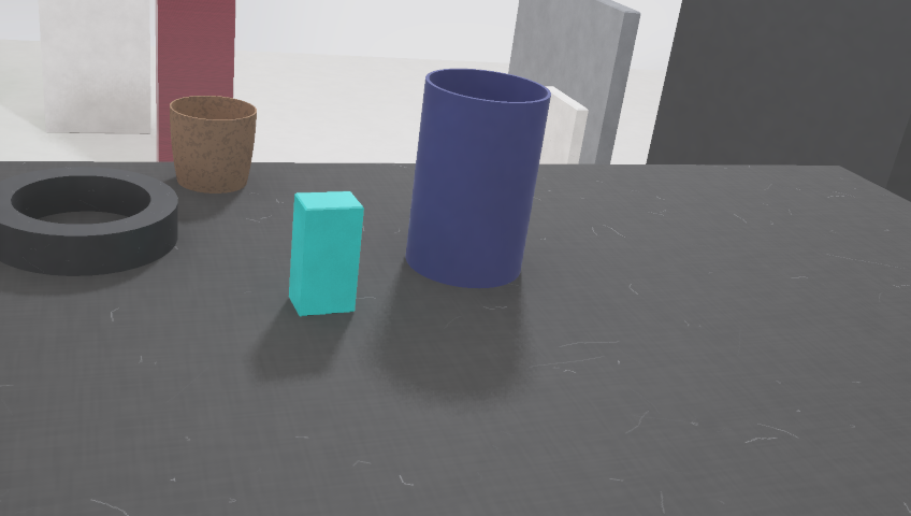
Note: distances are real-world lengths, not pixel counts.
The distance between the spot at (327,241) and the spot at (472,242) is 9.6 cm.
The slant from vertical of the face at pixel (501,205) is 0°.
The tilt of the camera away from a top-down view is 66°.
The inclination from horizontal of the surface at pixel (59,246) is 90°.
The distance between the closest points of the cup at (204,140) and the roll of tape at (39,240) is 4.3 cm.
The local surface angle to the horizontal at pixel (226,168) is 83°.
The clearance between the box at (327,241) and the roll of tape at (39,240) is 8.5 cm.
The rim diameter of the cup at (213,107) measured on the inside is 5.6 cm.
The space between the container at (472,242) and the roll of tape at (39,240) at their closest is 13.9 cm.
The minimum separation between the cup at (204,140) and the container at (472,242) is 13.4 cm.
